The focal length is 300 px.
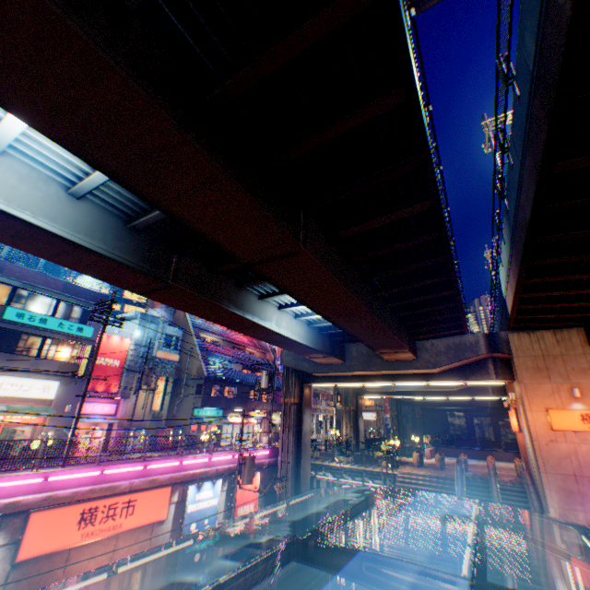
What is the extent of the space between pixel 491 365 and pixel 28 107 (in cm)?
2419

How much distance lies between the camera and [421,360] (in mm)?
20672

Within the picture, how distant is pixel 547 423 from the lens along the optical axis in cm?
1605

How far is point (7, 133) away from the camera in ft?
21.1

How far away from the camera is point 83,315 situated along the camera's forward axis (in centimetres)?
2478

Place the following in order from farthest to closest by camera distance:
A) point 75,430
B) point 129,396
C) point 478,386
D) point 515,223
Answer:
1. point 478,386
2. point 129,396
3. point 75,430
4. point 515,223

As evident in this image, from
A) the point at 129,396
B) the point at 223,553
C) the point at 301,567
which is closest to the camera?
the point at 223,553

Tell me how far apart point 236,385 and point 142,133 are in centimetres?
3699

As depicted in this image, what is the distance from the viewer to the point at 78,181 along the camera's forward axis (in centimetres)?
812

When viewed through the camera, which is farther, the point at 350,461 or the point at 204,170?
the point at 350,461

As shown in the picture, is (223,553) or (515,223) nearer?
(515,223)

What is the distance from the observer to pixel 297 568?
21266 millimetres

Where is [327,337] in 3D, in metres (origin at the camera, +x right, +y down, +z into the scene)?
(2.40, 3.14, 21.62)

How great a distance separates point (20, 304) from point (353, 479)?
2999 centimetres

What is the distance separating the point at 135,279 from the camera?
1040cm

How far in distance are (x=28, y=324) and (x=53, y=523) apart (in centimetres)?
1470

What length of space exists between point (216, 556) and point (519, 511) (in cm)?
1790

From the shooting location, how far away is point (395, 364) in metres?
21.5

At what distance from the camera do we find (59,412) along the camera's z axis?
2181cm

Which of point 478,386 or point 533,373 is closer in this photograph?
point 533,373

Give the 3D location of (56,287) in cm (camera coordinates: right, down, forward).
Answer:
(-1850, -61, 2291)

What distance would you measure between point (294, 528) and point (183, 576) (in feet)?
29.7

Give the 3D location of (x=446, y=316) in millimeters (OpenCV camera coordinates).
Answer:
(8707, 1244, 16938)
